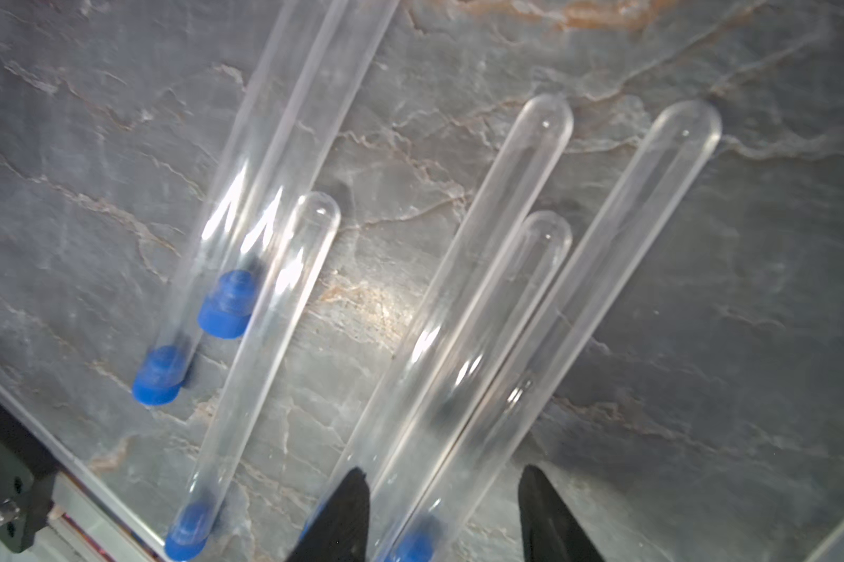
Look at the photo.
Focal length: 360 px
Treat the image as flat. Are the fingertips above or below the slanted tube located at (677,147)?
Below.
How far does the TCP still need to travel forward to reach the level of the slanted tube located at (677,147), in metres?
0.029 metres.
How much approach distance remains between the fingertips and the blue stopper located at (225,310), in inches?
1.6 inches.
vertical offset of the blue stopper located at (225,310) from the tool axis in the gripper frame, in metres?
0.028 metres up.
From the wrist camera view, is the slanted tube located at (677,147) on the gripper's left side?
No.
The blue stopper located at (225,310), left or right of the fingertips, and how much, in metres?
0.074 metres to the left.
